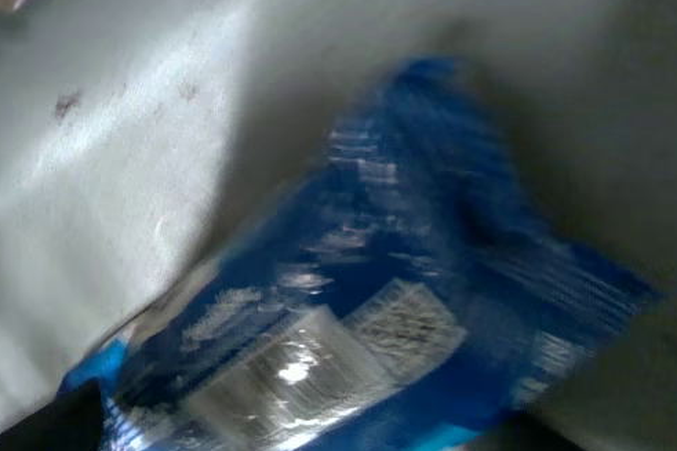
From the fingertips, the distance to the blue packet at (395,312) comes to 4.4 centimetres.
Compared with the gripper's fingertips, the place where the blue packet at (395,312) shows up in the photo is higher.
